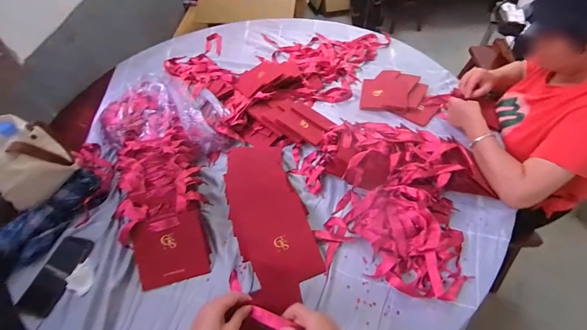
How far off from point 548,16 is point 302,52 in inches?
28.61

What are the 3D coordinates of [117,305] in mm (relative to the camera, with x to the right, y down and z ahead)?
(-353, 282, 594)

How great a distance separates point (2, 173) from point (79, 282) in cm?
28.4

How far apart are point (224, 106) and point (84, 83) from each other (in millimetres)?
820

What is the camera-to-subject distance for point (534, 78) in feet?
2.706

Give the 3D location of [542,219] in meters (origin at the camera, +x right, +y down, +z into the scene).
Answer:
(0.780, 0.170, 0.926)

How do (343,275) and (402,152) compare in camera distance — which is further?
(402,152)

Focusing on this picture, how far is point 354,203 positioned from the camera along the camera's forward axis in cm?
71.5

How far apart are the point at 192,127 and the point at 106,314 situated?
0.469 m

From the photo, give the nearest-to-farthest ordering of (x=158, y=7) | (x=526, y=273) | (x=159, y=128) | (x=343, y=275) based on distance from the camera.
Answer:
(x=343, y=275), (x=159, y=128), (x=158, y=7), (x=526, y=273)

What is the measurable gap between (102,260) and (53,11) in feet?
2.966

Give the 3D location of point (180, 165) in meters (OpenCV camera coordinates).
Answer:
(-0.276, 0.002, 0.720)

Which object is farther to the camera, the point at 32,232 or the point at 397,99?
the point at 397,99

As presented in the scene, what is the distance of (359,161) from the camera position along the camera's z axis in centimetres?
71.2

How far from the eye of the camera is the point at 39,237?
666mm

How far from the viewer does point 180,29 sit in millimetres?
1979

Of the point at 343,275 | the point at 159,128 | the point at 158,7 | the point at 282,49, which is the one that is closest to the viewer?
the point at 343,275

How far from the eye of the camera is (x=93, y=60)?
1308mm

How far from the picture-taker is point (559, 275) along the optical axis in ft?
6.313

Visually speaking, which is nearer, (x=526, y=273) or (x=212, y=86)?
(x=212, y=86)

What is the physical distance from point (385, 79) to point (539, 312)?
2036mm

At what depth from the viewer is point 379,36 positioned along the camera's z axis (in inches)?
47.24

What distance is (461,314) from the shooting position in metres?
0.555
